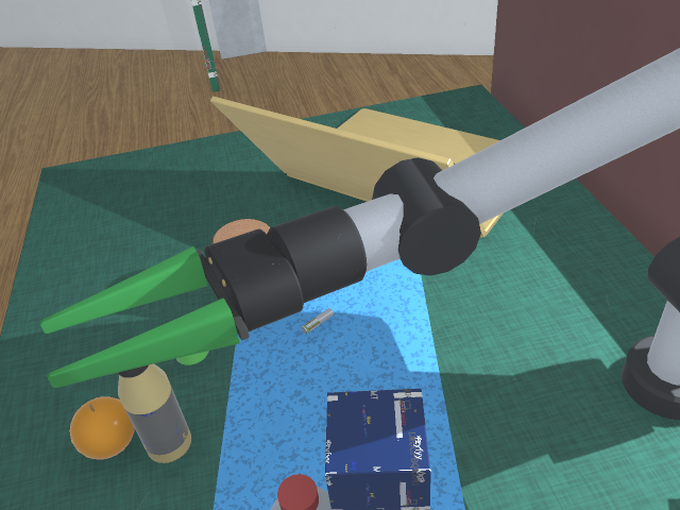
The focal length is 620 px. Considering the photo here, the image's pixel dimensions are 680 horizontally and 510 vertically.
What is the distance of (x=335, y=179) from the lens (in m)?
0.93

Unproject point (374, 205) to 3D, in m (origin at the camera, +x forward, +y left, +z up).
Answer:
(0.487, -0.027, 0.039)

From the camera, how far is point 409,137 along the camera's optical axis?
107.7 centimetres

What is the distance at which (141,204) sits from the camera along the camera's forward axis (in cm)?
101.0

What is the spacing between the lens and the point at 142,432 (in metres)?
0.61

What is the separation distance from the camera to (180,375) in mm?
728

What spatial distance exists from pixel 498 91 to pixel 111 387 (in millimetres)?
905

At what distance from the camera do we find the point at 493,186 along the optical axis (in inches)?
18.68

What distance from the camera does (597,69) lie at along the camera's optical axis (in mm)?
893

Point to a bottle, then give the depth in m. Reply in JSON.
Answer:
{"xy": [154, 412], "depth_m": 0.590}

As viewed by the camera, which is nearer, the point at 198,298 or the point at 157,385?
the point at 157,385

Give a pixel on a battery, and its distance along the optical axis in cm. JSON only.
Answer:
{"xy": [317, 321], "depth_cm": 76.3}

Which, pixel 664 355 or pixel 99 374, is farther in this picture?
pixel 664 355

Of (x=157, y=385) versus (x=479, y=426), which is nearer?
(x=157, y=385)

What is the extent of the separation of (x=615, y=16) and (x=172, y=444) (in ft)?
2.52

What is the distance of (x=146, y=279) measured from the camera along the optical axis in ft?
1.52

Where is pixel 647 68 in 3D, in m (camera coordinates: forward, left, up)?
(0.450, -0.223, 0.135)

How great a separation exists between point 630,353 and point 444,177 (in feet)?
1.06

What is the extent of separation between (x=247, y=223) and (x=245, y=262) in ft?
1.07
